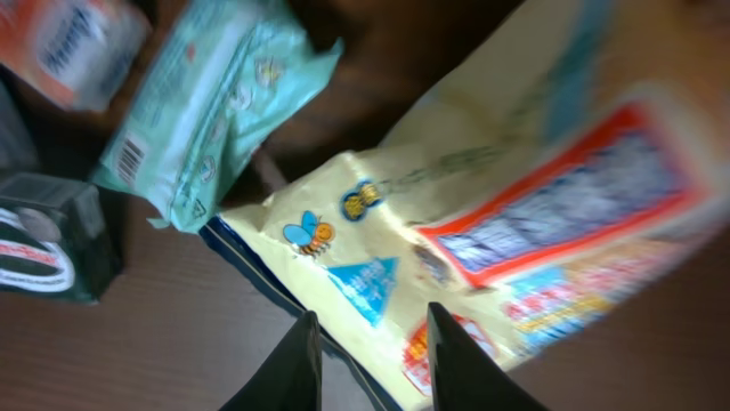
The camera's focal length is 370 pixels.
Would a small move of the gripper to the camera's right take it farther from the teal pouch? Return JSON. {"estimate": "yes"}
To push the teal pouch off the farther of the photo's left and right edges, which side of it do I poke, left or right? Return JSON. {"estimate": "left"}
